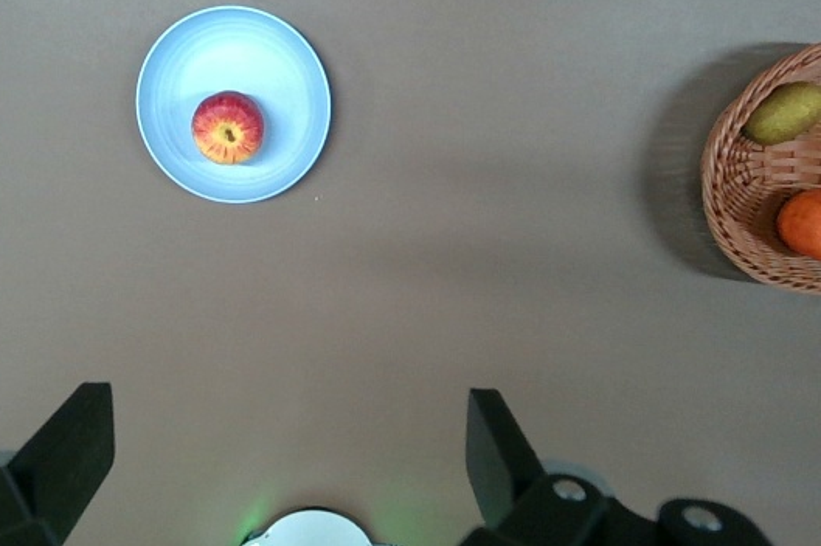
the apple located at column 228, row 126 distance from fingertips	0.441 m
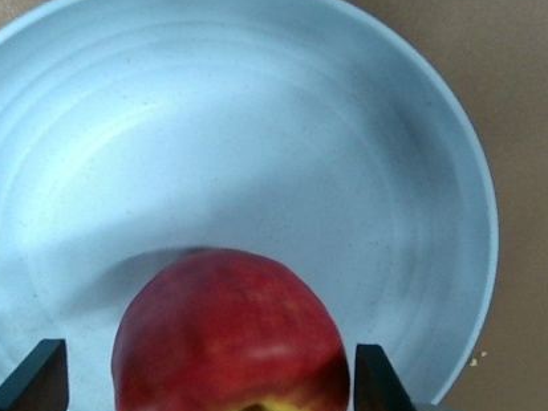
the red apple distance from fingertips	0.036 m
